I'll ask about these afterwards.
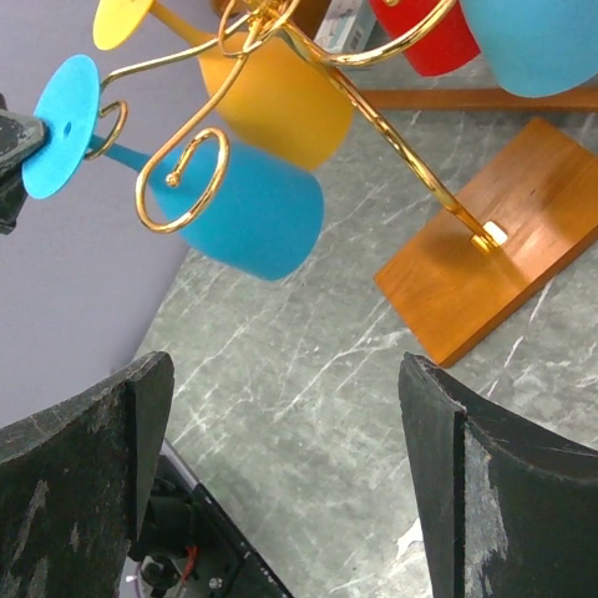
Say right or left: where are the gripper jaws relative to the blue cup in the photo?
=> Left.
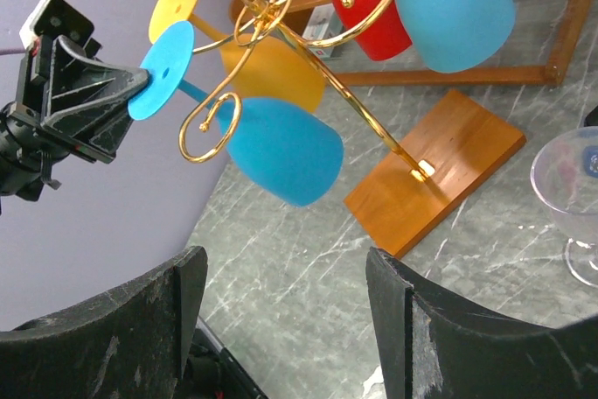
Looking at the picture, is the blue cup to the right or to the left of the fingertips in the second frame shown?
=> Right.
